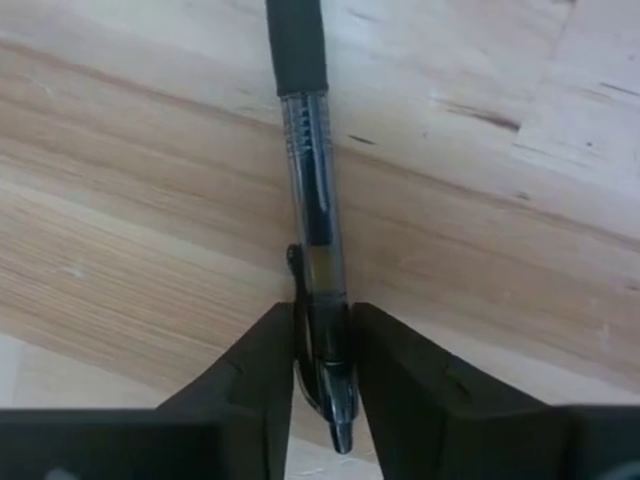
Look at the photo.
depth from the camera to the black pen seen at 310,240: 0.090 m.
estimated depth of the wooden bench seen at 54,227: 0.099 m.
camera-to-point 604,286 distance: 0.099 m.
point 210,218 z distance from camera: 0.096 m.
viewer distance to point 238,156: 0.092 m.
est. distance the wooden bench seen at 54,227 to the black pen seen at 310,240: 0.063 m.
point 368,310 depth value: 0.099 m.
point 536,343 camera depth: 0.102 m.
